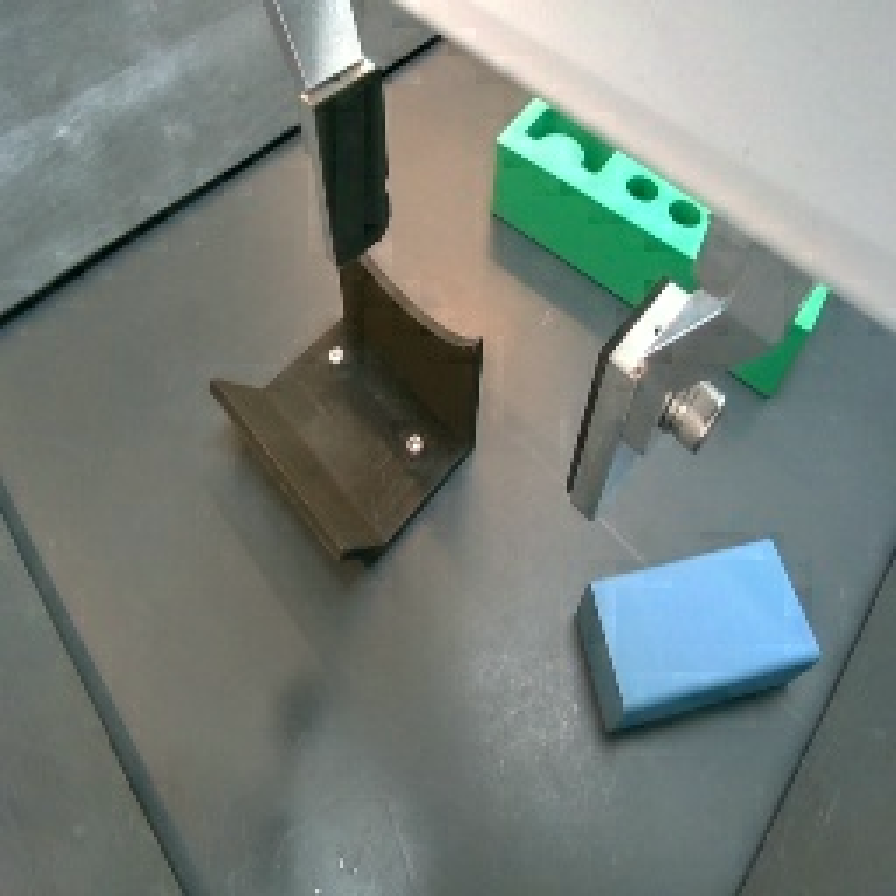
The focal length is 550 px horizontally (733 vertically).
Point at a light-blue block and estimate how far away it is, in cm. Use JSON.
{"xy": [673, 638], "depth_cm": 25.9}
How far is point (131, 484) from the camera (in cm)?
33.1
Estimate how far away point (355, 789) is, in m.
0.260
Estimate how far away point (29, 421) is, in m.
0.350
